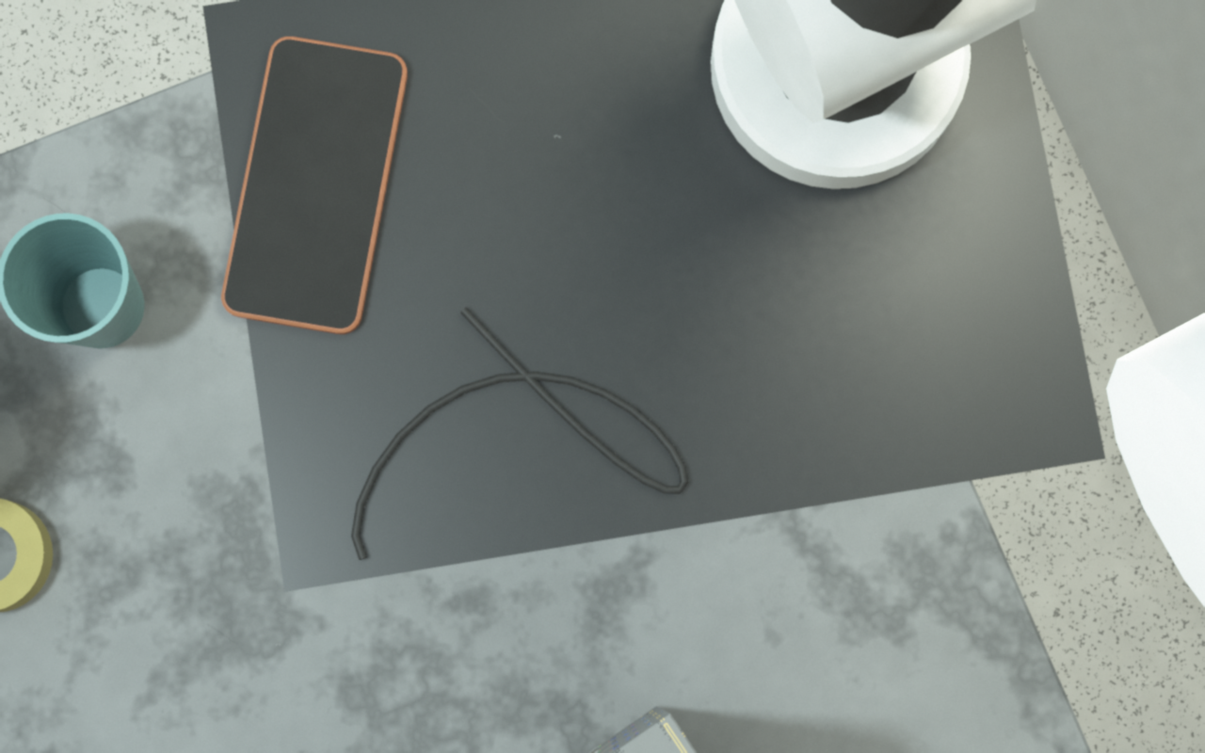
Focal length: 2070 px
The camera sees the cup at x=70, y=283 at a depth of 1.12 m.
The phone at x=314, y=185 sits 1.12 m from the camera.
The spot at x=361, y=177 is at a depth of 1.12 m.
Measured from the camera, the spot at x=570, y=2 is 1.15 m away.
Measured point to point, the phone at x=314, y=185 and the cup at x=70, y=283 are 0.14 m apart.
